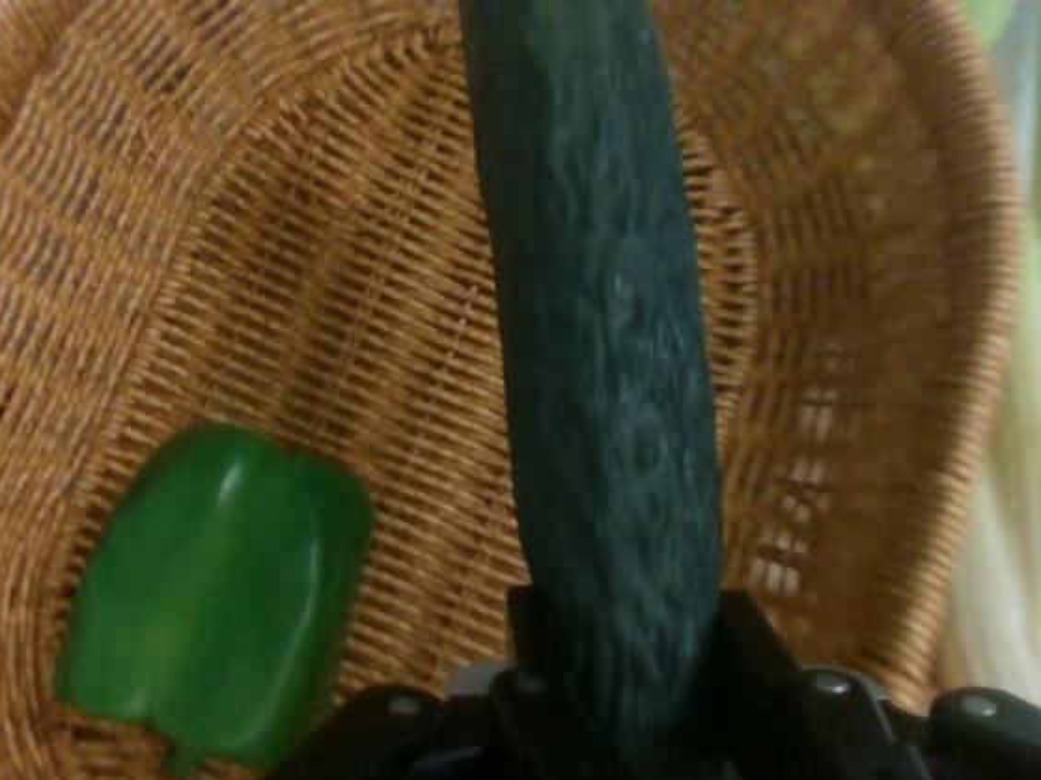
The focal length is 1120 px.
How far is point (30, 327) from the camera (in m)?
0.327
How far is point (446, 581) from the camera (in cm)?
32.2
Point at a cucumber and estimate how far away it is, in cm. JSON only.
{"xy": [603, 394], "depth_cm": 15.2}
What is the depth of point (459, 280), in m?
0.339
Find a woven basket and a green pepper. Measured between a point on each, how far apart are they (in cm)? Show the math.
Woven basket: pixel (13, 374), depth ≈ 32.5 cm
Green pepper: pixel (215, 594), depth ≈ 27.4 cm
Difference across the image ≈ 8.8 cm
Depth difference = 32.5 - 27.4 = 5.1 cm
Straight-line distance = sqrt(difference across the image^2 + depth difference^2) = sqrt(8.8^2 + 5.1^2) = 10.2 cm
